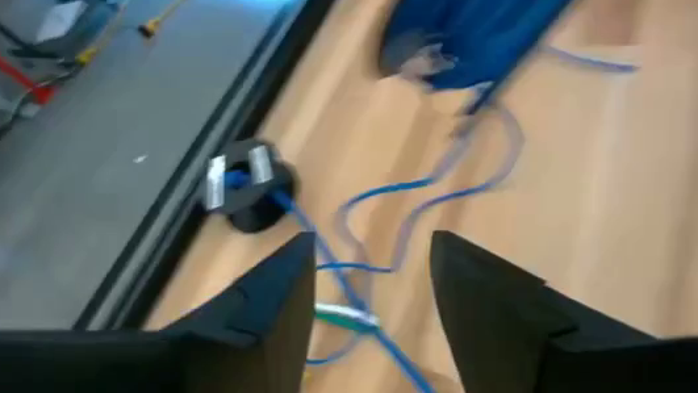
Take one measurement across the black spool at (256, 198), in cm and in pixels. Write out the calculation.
Physical size ≈ 7.2 cm
Edge pixels: (252, 233), (263, 141)
Size in the image = √((263 - 252)² + (233 - 141)²) = 93 px
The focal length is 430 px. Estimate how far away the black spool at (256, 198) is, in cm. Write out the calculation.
Distance from the camera = focal length · physical size / size in the image = 430 · 7.2 / 93 = 33.3 cm
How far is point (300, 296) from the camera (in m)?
0.076
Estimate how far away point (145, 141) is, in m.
1.878
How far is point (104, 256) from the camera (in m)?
1.570
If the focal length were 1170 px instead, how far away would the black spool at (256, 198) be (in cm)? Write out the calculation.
Distance from the camera = focal length · physical size / size in the image = 1170 · 7.2 / 93 = 90.6 cm
